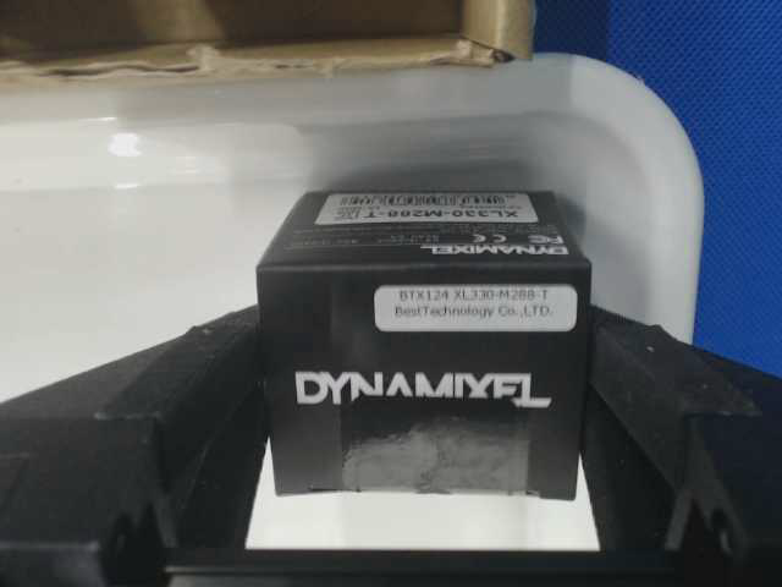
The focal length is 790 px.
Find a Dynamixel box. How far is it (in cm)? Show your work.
Location: (424, 336)
Edge pixels: (262, 340), (586, 346)
Span in the image = √((586 − 262)² + (346 − 340)²) = 324 px
Real span ≈ 5.4 cm
Depth = focal length × real span / span in the image = 790 × 5.4 / 324 = 13.2 cm
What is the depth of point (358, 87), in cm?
14.0
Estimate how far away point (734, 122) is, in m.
0.179
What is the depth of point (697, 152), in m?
0.181
